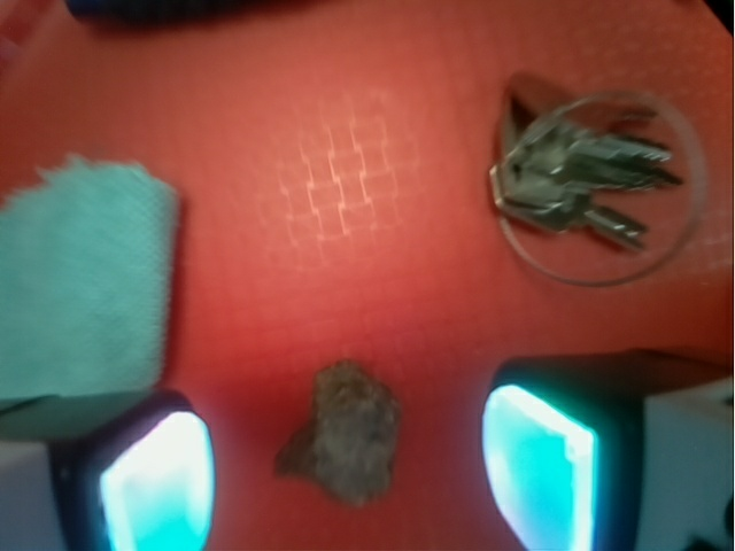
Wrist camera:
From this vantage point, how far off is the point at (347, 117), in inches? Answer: 4.5 inches
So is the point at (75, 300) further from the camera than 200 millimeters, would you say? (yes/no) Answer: no
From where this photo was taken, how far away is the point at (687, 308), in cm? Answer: 11.0 centimeters
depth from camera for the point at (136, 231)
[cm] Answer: 10.6 centimeters
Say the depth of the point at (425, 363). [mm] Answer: 116 millimeters
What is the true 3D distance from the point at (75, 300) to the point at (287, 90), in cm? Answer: 8.9 centimeters
